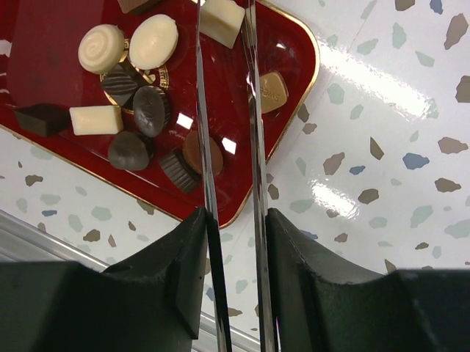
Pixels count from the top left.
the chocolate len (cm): 3.6
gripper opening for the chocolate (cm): 2.5
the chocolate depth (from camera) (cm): 20.7
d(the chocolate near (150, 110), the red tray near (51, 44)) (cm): 9.9
